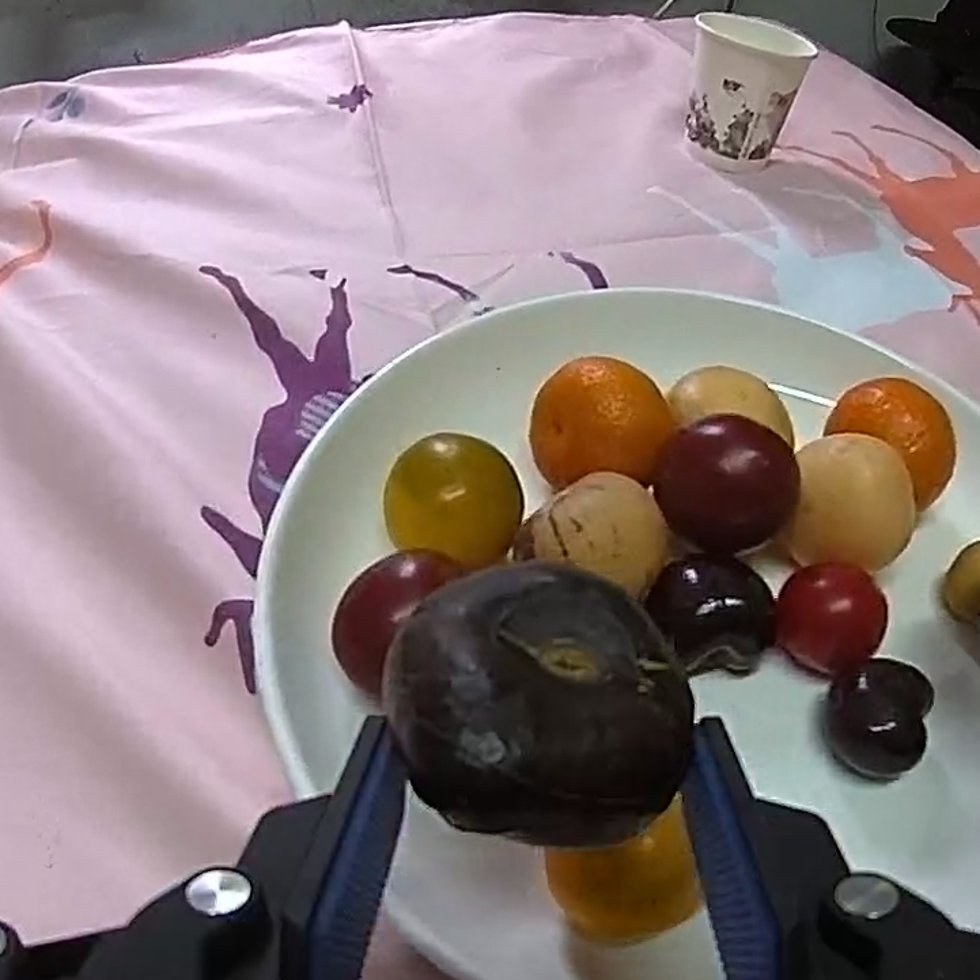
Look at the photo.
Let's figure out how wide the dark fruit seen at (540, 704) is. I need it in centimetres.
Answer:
4.1 centimeters
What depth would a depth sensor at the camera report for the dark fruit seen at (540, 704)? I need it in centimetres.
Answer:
10.2 centimeters
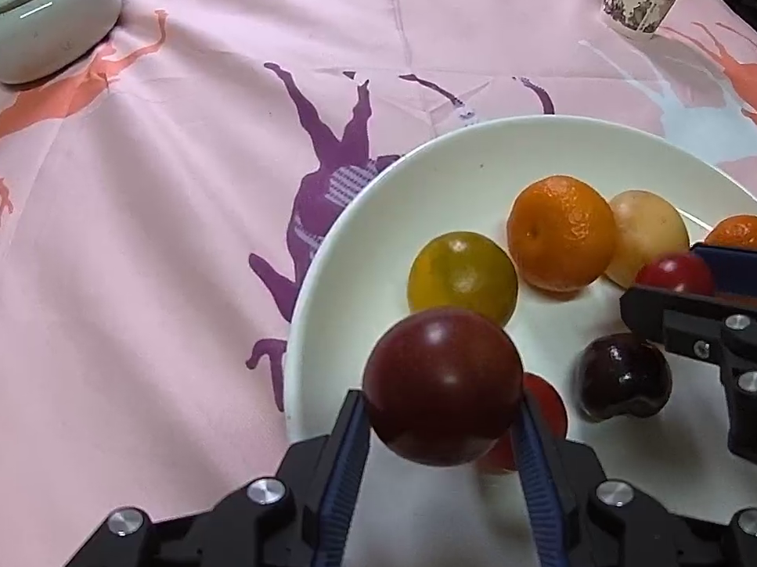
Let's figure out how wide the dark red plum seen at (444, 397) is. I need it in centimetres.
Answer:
3.6 centimeters
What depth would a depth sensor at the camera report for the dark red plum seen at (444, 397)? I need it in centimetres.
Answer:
9.6 centimeters
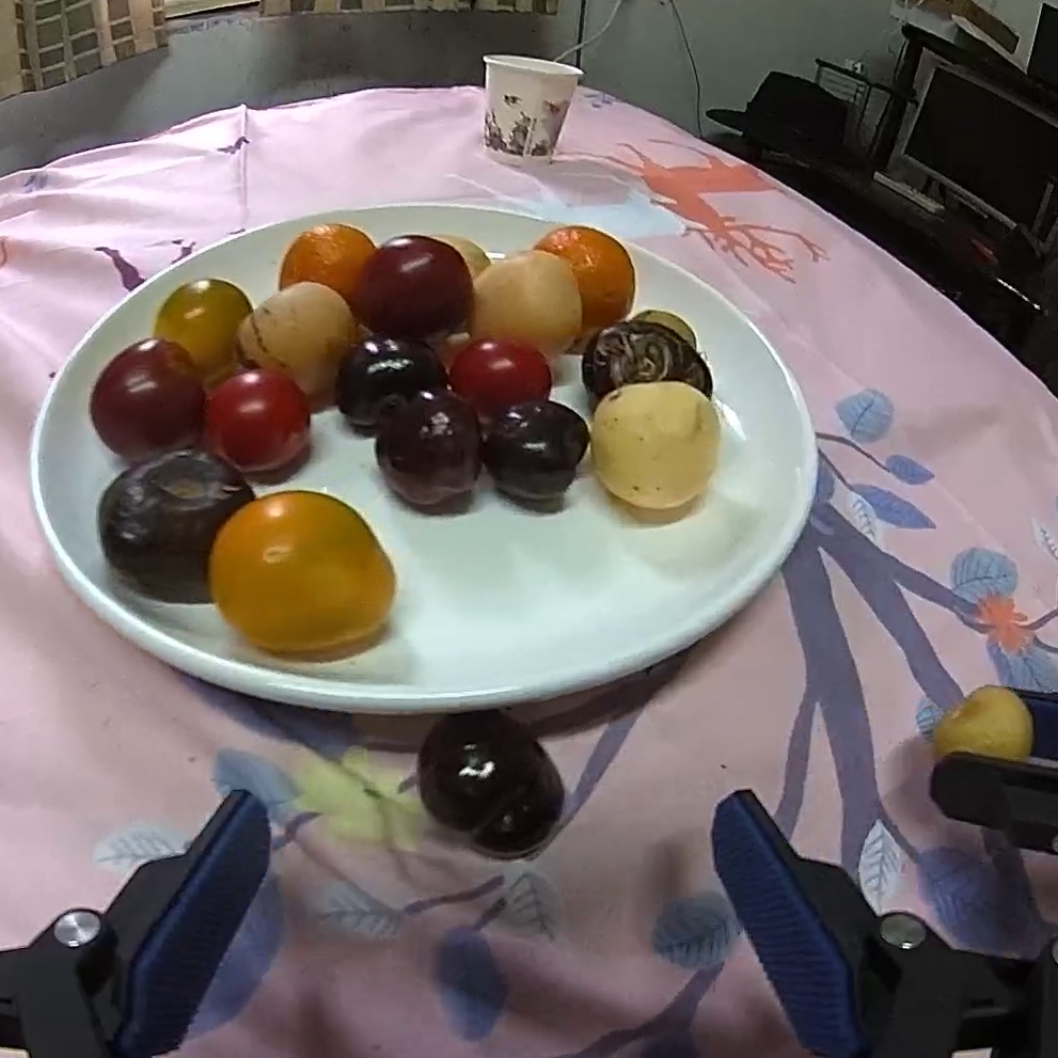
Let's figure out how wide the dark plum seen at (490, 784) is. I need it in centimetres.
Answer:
3.3 centimeters
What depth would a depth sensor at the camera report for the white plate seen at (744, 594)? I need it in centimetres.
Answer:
14.3 centimeters
